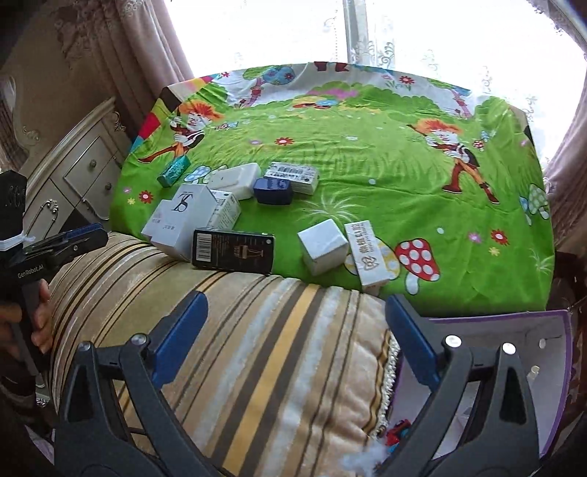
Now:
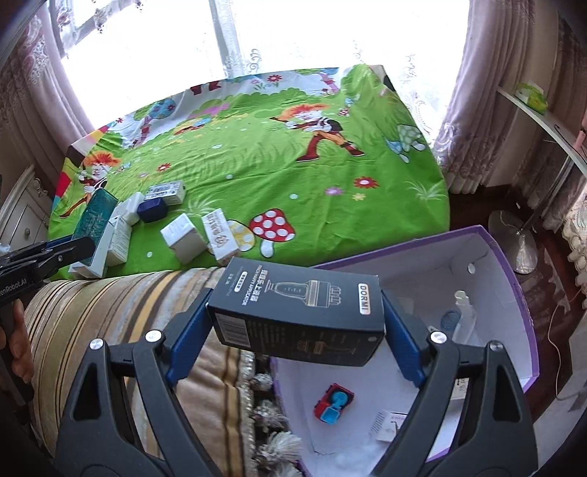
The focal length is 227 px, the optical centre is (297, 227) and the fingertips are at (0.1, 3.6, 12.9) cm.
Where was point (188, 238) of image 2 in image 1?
[336, 252]
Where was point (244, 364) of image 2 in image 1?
[381, 412]
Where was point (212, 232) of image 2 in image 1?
[359, 248]
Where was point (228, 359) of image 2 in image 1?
[371, 408]
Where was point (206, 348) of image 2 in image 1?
[359, 399]
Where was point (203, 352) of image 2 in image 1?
[357, 404]
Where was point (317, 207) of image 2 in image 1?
[460, 251]
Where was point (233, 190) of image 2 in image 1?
[376, 200]
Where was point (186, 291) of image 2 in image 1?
[337, 324]
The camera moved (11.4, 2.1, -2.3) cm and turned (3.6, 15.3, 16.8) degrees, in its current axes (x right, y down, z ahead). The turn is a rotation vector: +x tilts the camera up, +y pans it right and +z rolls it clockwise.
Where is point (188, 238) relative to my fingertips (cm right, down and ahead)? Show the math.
Match in image 1: (336, 252)
Lens distortion: too large to triangulate
Estimated depth ≈ 24.2 cm
Right of the camera ≈ -12.6 cm
Down from the camera ≈ 1.2 cm
Offset = (right, down, depth) − fingertips = (-12.6, 1.2, 24.2) − (0.1, 3.6, 12.9) = (-12.7, -2.4, 11.3) cm
Between the fingers? no
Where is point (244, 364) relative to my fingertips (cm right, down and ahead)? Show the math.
Match in image 1: (381, 412)
Lens distortion: too large to triangulate
Estimated depth ≈ 15.5 cm
Right of the camera ≈ -4.2 cm
Down from the camera ≈ 11.0 cm
Offset = (right, down, depth) − fingertips = (-4.2, 11.0, 15.5) − (0.1, 3.6, 12.9) = (-4.3, 7.4, 2.6) cm
Between the fingers? no
